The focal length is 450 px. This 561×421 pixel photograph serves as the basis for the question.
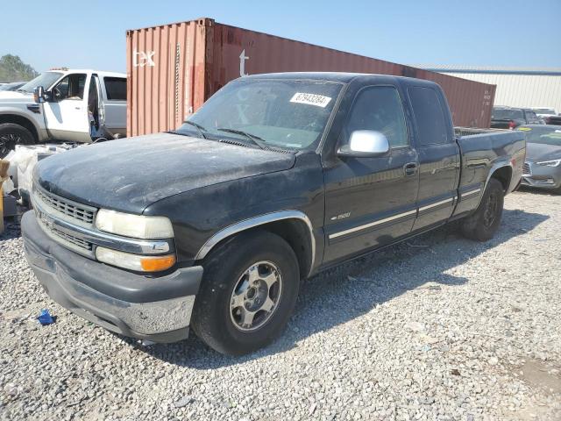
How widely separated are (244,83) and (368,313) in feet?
7.42

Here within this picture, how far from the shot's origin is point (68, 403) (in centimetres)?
246

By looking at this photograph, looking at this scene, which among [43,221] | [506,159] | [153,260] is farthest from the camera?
[506,159]

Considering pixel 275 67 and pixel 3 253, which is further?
pixel 275 67

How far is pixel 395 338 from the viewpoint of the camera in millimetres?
3311

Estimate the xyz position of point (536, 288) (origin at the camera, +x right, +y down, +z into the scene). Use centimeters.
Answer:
(246, 75, 436)

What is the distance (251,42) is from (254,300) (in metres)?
5.54

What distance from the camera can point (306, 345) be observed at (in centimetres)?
314

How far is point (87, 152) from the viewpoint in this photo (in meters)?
3.24

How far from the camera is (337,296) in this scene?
12.9 ft

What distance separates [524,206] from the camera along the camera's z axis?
27.7ft

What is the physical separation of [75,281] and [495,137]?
4930 mm

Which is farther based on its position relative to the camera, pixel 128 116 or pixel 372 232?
pixel 128 116

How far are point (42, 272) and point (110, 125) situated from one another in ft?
24.3

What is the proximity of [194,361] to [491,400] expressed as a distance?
5.96ft

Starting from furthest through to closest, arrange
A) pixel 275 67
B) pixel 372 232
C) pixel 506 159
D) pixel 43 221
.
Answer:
pixel 275 67, pixel 506 159, pixel 372 232, pixel 43 221

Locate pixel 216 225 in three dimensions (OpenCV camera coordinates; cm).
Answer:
(-36, 9, 256)

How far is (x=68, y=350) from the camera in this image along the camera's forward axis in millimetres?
2920

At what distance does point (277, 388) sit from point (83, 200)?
1.56 meters

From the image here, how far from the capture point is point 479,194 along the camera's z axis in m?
5.28

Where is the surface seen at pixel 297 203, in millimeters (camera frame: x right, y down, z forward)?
(112, -43, 2988)

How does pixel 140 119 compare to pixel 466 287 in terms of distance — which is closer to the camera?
pixel 466 287

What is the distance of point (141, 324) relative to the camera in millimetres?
2449
